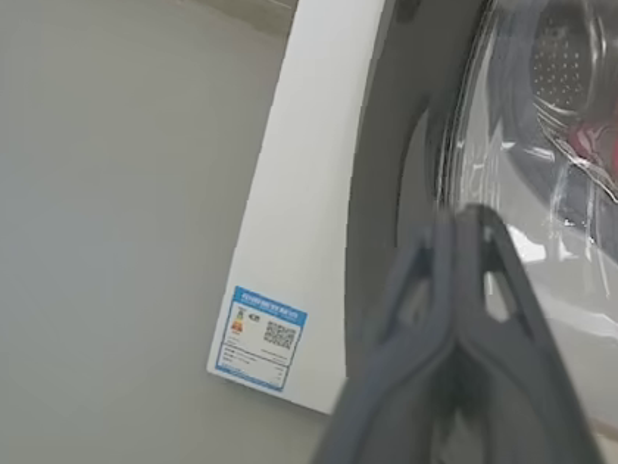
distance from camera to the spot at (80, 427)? I'd say 0.642 m.
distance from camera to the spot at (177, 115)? I'd say 0.980 m.
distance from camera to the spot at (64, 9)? I'd say 1.093 m.
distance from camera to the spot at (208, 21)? I'd say 1.146 m.
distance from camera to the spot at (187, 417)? I'd say 0.668 m.
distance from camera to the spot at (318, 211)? I'd say 0.542 m.
